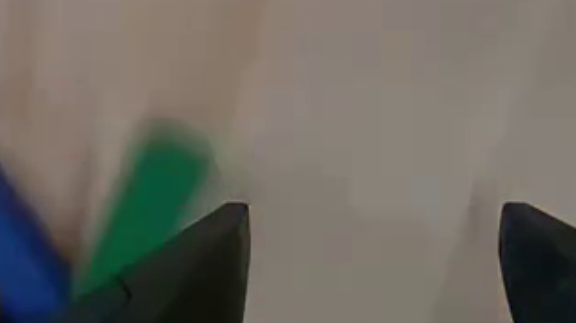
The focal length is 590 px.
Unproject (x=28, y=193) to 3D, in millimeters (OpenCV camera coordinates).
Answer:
(-102, 12, 241)

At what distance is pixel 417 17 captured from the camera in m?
0.19

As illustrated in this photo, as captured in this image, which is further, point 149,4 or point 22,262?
point 22,262

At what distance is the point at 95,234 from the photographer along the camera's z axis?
243mm

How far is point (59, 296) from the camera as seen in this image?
245mm

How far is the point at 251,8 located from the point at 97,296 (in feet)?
0.46

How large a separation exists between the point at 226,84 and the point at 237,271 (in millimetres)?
121

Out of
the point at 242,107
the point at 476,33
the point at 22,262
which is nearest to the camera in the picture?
the point at 476,33

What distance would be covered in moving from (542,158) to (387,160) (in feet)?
0.17

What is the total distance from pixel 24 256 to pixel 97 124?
62 mm

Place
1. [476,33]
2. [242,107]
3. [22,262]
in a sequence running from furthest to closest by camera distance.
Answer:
[22,262], [242,107], [476,33]

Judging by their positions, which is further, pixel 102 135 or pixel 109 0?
pixel 102 135

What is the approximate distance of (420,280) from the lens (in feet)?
0.74

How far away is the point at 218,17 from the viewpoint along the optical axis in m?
0.20

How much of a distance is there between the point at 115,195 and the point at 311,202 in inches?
2.91

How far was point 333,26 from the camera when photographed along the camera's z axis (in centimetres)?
19.2

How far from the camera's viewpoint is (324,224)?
0.729 feet

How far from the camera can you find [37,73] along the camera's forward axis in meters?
0.22

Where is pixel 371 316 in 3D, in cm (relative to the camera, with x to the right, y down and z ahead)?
(3.3, 6.1, 23.5)

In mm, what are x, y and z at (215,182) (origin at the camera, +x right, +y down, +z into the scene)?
(-27, 7, 223)

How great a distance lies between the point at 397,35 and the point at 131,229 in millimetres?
121

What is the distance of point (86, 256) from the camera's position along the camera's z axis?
245mm

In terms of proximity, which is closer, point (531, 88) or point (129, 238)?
point (531, 88)
